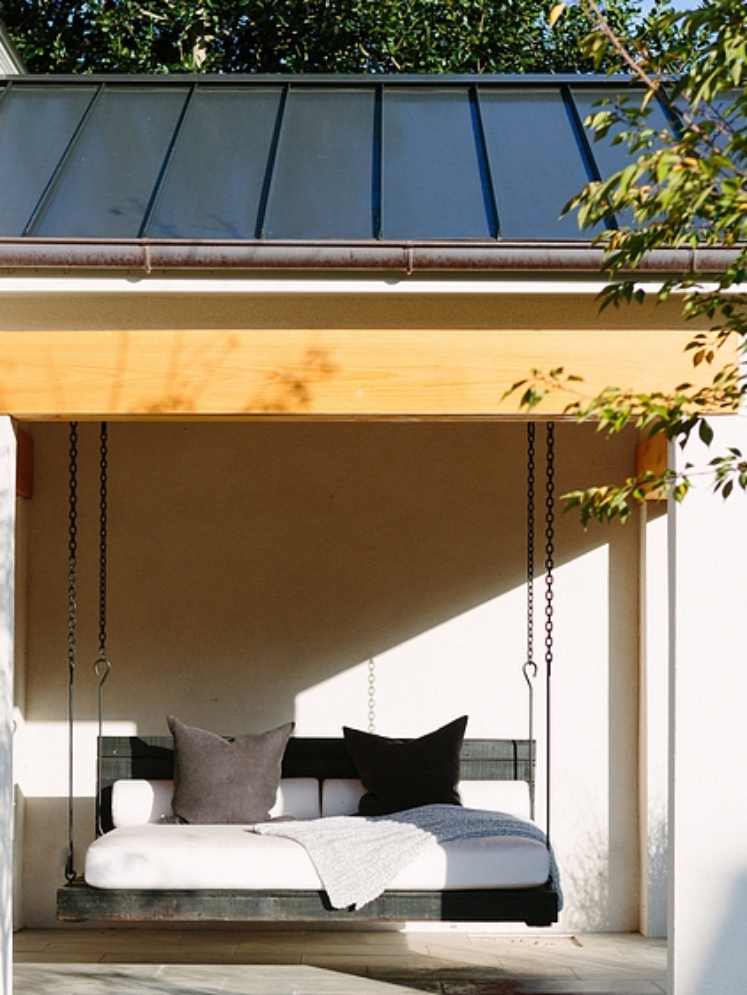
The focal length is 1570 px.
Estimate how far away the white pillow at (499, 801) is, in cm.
719.9
